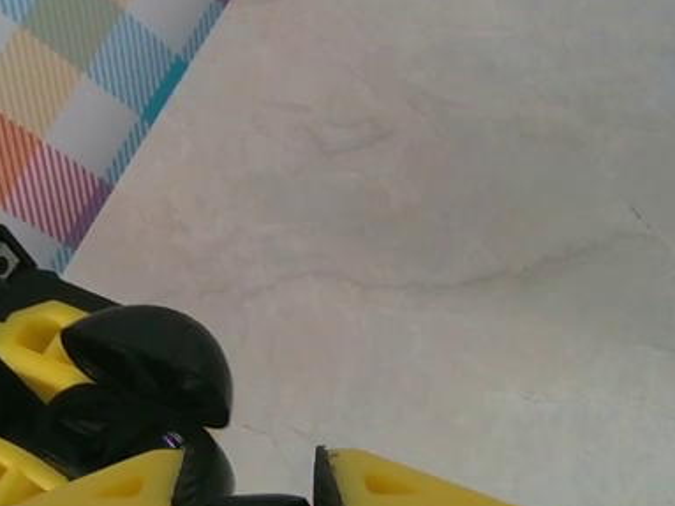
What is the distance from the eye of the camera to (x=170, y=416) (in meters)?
0.151

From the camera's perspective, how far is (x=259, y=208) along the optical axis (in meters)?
0.574

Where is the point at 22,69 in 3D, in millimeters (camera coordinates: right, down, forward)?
(-330, -193, 683)

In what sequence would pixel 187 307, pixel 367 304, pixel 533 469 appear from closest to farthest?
pixel 533 469
pixel 367 304
pixel 187 307

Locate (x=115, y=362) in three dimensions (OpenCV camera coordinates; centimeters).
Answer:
(-5.0, 2.5, 15.1)

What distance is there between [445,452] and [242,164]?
32.2 cm

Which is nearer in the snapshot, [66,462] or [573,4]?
[66,462]

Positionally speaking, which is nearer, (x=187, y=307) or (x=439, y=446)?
(x=439, y=446)

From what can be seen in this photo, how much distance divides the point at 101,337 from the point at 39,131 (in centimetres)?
64.4

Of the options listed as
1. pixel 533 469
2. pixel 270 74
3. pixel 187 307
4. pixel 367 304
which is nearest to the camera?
pixel 533 469

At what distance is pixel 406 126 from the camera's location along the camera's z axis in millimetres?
521

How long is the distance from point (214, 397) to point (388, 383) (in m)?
0.300

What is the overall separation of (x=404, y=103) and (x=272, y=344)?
0.206 metres

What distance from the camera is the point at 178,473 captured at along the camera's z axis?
3.18 inches

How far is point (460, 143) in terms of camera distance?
1.589ft

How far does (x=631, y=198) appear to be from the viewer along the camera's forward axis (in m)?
0.400

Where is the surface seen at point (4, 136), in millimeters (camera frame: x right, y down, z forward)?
(-351, -123, 688)

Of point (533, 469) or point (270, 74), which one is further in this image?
point (270, 74)

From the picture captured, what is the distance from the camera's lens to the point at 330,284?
0.494 meters

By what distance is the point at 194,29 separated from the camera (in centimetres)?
81.5

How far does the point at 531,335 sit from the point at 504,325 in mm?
17

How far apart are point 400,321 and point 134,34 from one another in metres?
0.508

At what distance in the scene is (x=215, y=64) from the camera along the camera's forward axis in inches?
28.31
